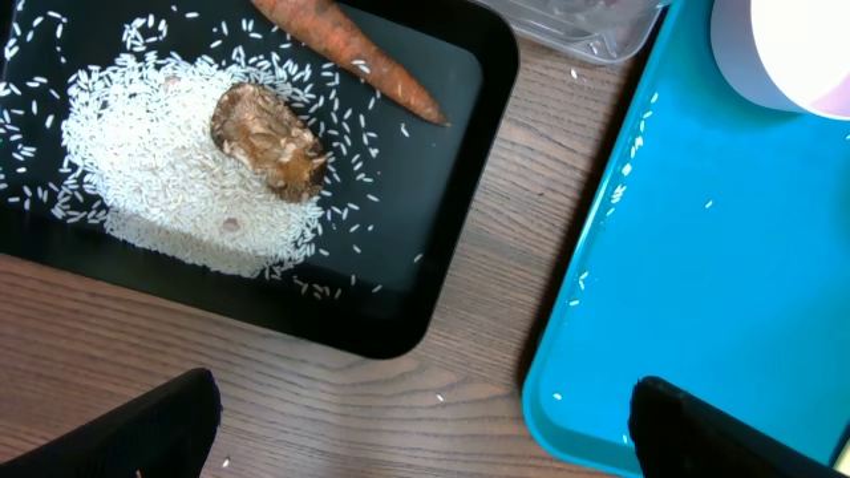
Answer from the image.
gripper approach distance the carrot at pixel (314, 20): 172 mm
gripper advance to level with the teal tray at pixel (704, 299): 165 mm
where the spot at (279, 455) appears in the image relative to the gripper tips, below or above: Below
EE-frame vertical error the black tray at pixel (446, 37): Up: 68 mm
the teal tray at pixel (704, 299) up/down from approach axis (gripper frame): Down: 86 mm
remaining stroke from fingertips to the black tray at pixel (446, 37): 193 mm
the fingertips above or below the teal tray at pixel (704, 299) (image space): Below
